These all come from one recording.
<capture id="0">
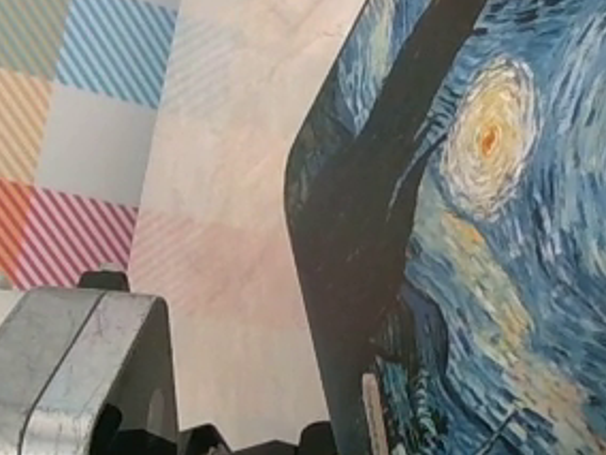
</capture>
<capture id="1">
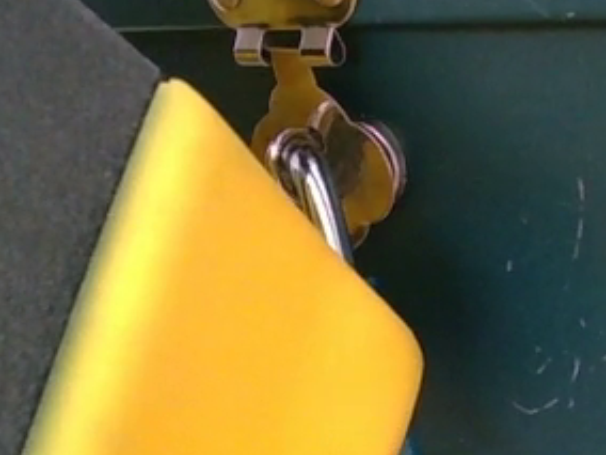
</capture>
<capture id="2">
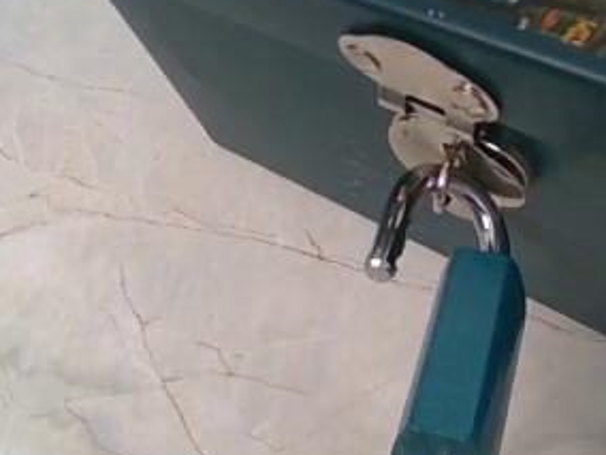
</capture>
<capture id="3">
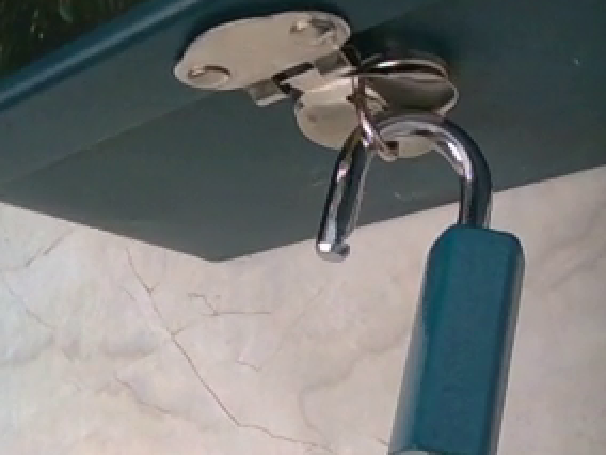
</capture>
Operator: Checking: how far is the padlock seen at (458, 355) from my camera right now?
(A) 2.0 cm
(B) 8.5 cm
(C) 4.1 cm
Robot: (B)
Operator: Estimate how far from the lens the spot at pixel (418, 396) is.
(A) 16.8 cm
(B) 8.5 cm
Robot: (B)
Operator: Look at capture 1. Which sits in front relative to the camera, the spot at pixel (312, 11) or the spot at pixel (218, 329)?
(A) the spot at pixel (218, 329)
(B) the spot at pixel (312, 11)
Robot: (A)
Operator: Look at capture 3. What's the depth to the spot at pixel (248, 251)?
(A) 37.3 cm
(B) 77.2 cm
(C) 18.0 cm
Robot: (C)
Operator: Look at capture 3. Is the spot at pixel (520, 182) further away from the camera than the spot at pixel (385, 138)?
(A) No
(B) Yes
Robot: (B)
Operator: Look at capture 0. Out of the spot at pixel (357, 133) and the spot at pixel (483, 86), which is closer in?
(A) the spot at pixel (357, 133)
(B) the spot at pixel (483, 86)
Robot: (B)
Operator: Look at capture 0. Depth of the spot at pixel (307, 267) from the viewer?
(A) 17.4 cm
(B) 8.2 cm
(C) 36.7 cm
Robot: (A)
